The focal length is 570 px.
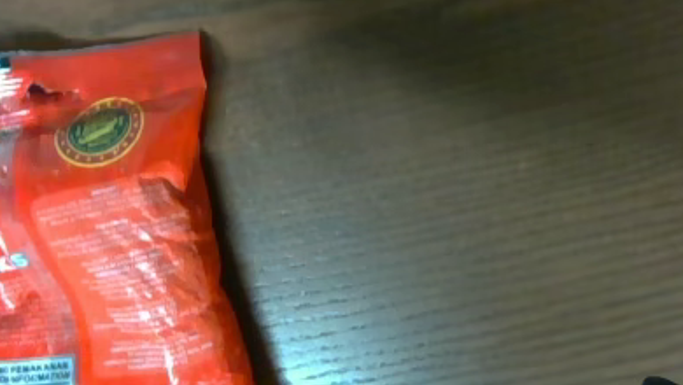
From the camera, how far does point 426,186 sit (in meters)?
0.206

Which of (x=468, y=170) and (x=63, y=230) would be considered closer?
(x=63, y=230)

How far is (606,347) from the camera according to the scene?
208 millimetres

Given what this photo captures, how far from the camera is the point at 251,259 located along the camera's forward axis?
209 millimetres

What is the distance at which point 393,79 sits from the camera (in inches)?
8.03

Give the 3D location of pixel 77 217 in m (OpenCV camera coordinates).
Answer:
(-0.082, 0.008, 0.174)

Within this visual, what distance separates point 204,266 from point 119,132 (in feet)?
0.165

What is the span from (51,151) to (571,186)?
176 mm

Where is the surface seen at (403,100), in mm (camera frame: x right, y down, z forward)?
(22, -32, 204)

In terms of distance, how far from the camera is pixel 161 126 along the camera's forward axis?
18.2 cm

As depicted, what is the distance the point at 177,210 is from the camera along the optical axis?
7.05 inches

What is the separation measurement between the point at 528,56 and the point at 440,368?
0.117 metres

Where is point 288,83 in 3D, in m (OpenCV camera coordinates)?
(-0.019, -0.039, 0.205)

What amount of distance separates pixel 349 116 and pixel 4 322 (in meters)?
0.140

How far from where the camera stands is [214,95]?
20.6 centimetres

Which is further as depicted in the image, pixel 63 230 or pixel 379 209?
pixel 379 209

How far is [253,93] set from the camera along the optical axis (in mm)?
206

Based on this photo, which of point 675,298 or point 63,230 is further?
point 675,298

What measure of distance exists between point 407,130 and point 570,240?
7.1cm

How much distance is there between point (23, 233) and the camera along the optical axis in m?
0.176

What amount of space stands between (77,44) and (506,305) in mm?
182
